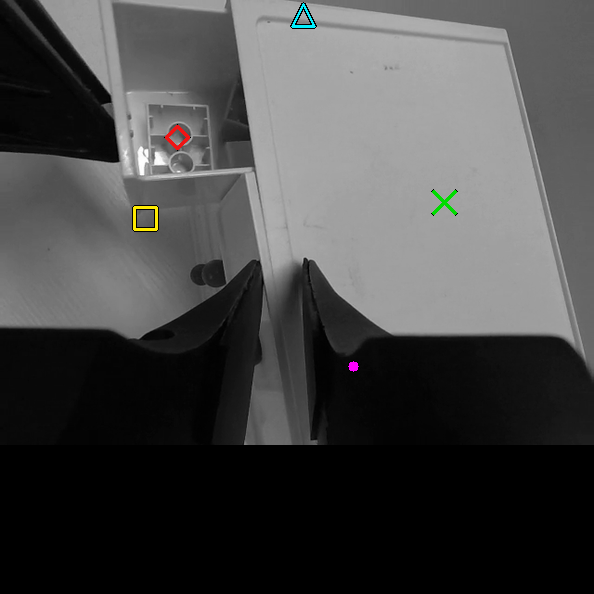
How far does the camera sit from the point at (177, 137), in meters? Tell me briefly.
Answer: 0.174 m from the camera.
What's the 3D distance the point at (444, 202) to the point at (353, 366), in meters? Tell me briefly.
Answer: I get 0.150 m.
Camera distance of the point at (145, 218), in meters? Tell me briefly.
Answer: Somewhere near 0.350 m.
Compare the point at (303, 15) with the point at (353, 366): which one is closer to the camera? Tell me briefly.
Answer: Looks like the point at (353, 366).
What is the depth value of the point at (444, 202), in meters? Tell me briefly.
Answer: 0.177 m or so.
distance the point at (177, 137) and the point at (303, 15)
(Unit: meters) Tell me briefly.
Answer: Just about 0.081 m.
